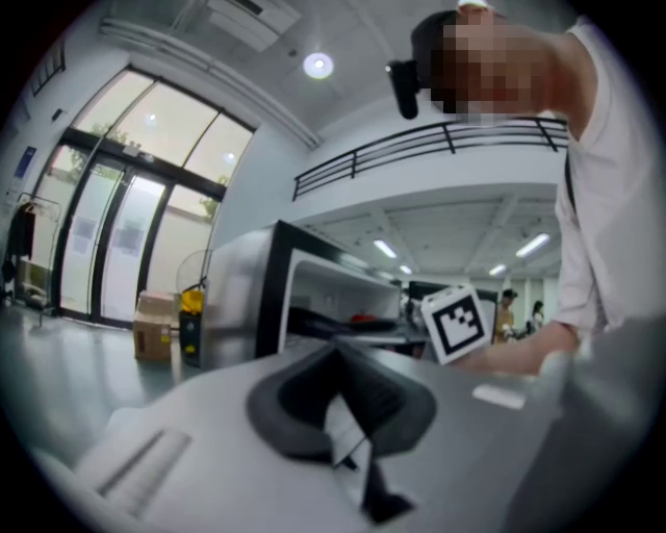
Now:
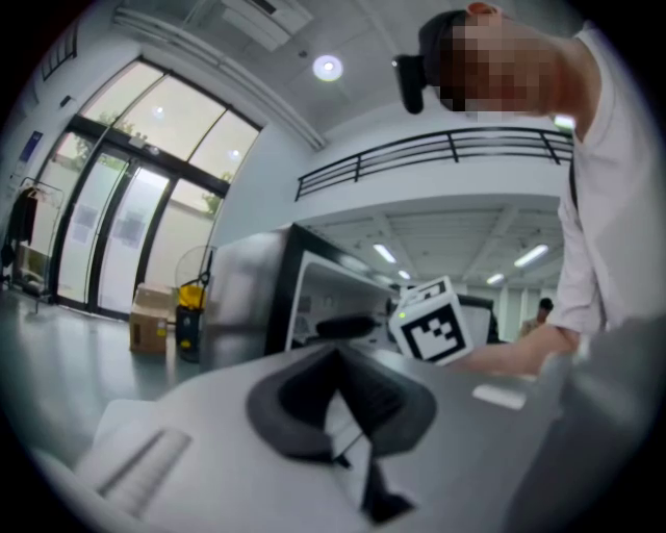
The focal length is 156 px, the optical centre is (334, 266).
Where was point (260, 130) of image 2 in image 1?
[254, 132]
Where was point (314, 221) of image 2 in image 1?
[313, 220]
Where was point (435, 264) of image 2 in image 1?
[436, 258]
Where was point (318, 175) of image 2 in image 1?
[315, 173]
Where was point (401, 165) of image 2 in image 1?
[397, 159]
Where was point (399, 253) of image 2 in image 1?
[399, 248]
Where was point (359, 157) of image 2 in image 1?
[355, 153]
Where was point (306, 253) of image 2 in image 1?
[295, 251]
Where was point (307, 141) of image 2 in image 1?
[302, 139]
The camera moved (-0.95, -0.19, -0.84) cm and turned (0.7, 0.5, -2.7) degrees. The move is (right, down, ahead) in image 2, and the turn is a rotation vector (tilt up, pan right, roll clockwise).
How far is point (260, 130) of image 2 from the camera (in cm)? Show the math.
Match in image 1: (254, 132)
Lens distortion: too large to triangulate
Depth by eye ≈ 272.9 cm
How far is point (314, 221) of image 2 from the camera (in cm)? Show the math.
Match in image 1: (313, 220)
Lens distortion: small
Without the rotation = (313, 220) rotated by (-0.7, -0.5, 2.7) degrees = (314, 221)
Parallax in x = 314 − 314 = 0 px, too small to triangulate
Depth by eye ≈ 273.7 cm
